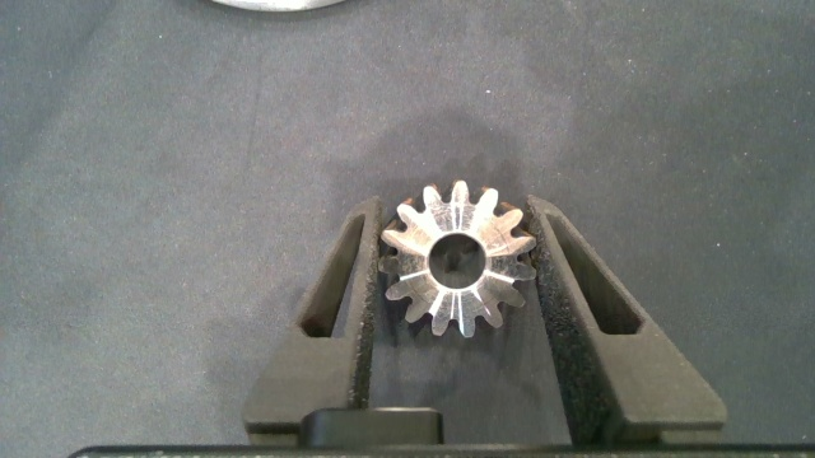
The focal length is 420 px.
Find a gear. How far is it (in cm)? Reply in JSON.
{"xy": [456, 266], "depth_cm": 12.4}
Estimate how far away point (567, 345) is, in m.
0.086
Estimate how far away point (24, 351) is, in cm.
14.7
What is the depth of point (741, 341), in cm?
12.9
